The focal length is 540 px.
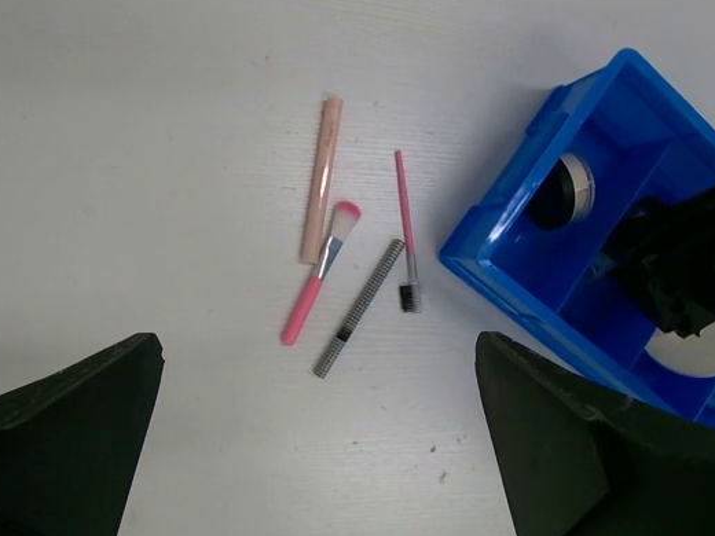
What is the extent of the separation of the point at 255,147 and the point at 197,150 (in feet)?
0.143

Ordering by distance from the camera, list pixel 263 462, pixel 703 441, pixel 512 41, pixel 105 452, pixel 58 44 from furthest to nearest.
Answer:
pixel 512 41 → pixel 263 462 → pixel 58 44 → pixel 105 452 → pixel 703 441

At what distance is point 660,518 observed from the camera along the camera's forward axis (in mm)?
66

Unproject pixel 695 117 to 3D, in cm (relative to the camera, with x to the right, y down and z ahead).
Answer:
(24.5, -10.9, 40.0)

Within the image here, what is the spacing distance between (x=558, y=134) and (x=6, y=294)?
16.21 inches

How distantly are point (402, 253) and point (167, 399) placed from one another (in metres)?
0.221

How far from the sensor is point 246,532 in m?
0.428

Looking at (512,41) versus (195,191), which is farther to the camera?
(512,41)

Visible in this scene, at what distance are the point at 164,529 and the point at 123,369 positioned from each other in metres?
0.356

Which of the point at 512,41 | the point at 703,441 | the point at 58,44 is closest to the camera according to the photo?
the point at 703,441

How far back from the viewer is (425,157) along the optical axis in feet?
1.473

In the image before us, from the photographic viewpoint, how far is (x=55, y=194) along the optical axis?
38.2 cm

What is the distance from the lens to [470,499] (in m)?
0.475

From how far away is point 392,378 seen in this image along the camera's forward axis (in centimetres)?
45.2

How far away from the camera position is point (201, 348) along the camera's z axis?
412 mm

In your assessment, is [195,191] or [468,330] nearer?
[195,191]

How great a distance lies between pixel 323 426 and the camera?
0.439 m

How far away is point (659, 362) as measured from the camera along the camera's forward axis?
0.465 meters

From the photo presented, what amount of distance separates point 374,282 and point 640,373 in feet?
0.874

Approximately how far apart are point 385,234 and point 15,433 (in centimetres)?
37.5

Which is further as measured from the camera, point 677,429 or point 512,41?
point 512,41

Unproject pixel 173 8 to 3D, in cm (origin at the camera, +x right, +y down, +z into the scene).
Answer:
(-13.6, -19.1, 39.5)

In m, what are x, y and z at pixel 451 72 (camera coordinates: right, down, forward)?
(0.077, -0.161, 0.450)
